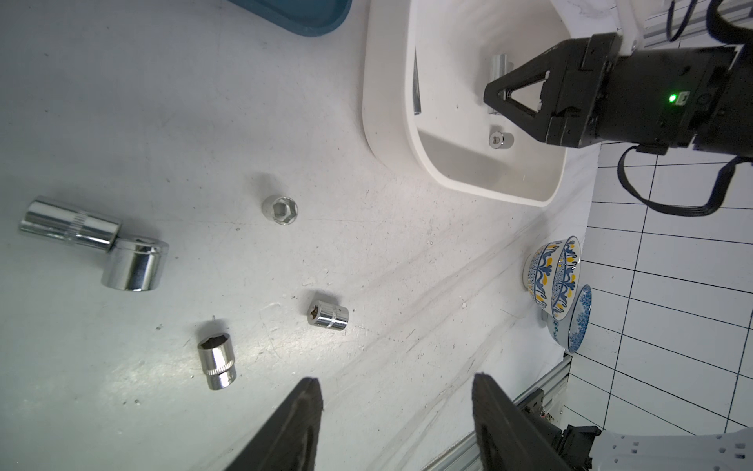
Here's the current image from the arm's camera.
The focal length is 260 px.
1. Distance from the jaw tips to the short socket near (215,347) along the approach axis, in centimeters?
4.2 centimeters.
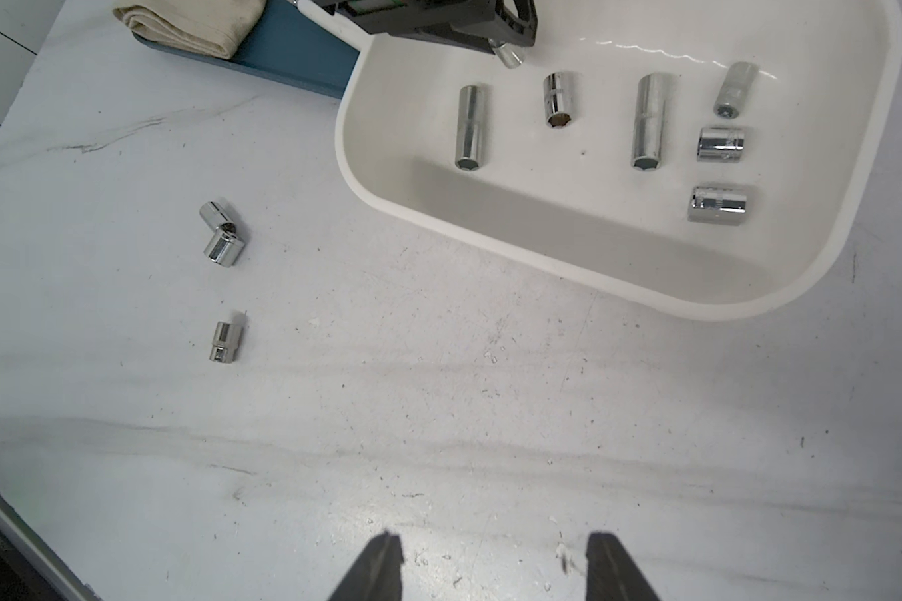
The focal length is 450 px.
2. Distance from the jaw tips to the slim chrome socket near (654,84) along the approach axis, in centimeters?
22.3 centimeters.
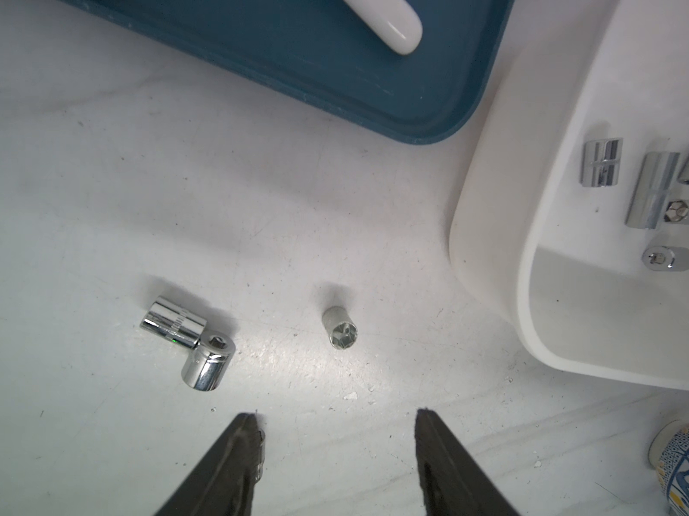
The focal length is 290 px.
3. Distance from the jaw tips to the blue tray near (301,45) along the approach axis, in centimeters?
9.1 centimeters.
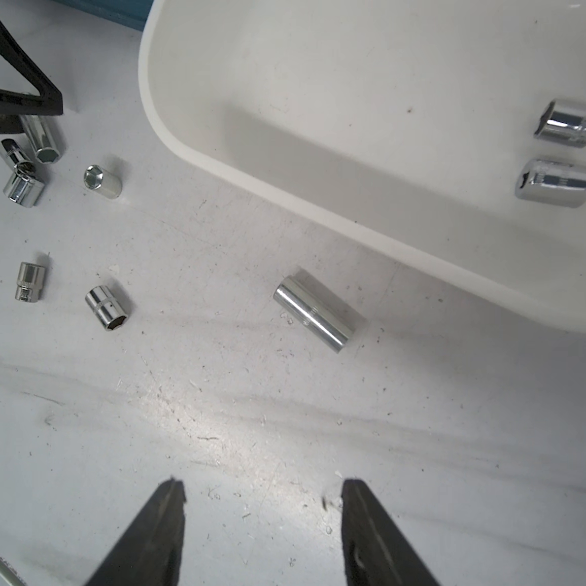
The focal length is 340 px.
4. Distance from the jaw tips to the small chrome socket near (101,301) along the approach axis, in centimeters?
14.2 centimeters.
